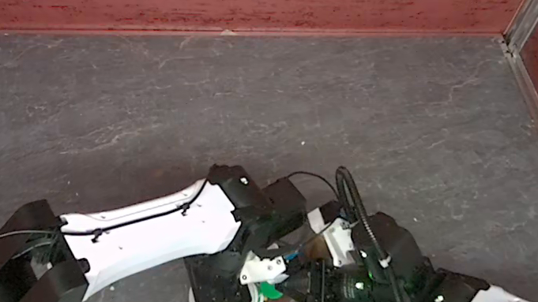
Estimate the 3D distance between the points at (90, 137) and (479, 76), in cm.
79.4
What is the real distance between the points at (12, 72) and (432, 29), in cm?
91.2
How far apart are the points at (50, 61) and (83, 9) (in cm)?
13.3
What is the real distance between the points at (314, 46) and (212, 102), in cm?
26.5
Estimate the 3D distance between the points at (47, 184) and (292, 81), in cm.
51.2
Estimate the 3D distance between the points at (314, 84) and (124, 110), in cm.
38.4
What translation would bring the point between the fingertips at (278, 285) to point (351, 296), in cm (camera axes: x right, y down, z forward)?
8.3, -2.0, -9.9
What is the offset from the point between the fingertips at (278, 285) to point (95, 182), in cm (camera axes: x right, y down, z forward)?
-30.4, -11.6, 19.4
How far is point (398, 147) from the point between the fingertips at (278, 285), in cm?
39.0
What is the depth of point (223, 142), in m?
1.068
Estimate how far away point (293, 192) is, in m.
0.699
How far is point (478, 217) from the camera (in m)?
0.974
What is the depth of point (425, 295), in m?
0.654
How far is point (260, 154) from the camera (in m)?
1.052
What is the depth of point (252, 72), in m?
1.173
